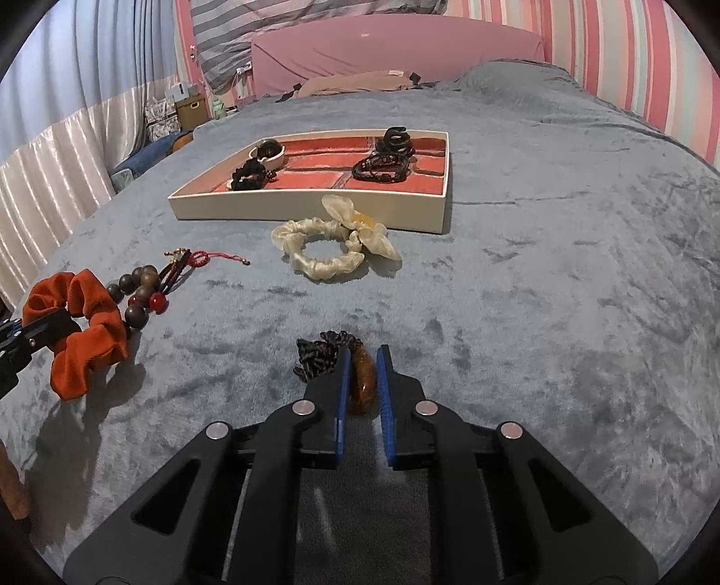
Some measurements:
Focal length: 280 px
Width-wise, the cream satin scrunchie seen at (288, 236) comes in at 0.056 m.
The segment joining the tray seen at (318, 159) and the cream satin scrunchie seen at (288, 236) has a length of 0.253 m.
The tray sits 0.394 m from the camera.
